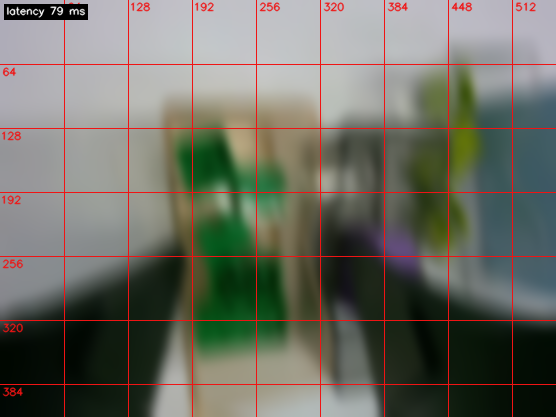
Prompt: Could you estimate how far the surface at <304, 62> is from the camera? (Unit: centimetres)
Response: 24.6 cm

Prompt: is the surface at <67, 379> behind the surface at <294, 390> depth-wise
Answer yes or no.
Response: No

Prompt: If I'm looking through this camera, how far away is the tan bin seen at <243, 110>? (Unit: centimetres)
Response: 17.0 cm

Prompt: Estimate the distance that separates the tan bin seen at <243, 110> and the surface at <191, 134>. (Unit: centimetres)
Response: 6.5 cm

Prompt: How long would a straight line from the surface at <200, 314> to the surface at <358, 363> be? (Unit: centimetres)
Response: 14.3 cm

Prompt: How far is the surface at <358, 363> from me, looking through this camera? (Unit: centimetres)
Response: 28.0 cm

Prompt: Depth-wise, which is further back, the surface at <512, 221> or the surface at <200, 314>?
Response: The surface at <512, 221>

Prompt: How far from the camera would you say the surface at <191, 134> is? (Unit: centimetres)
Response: 22.2 cm

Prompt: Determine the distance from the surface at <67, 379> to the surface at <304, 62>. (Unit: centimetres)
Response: 23.5 cm

